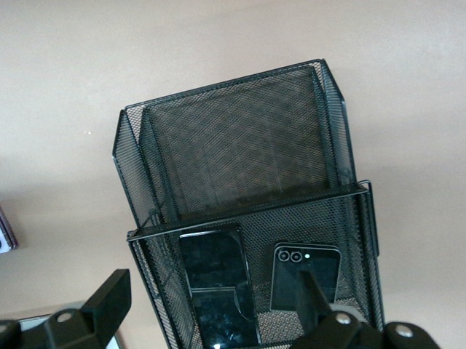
<question>Locate a long black slab and estimate the distance from the camera (cm).</question>
<answer><219, 291>, 32 cm</answer>
<question>Can you see a squarish black phone?</question>
<answer>yes</answer>
